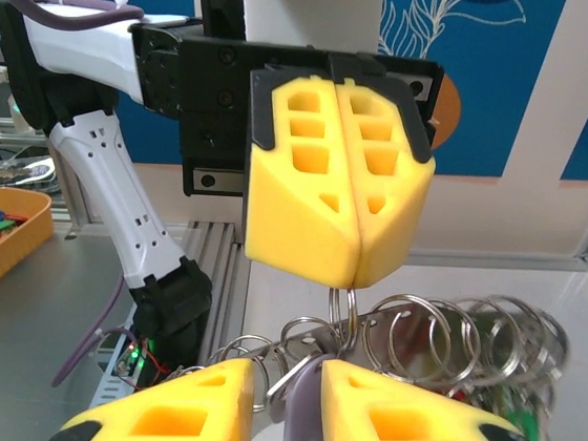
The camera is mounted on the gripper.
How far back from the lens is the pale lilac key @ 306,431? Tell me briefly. Approximately 4.3in.
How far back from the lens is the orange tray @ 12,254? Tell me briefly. Approximately 25.8in.
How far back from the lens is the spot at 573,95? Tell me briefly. Approximately 26.6in.
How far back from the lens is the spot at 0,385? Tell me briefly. Approximately 19.5in.
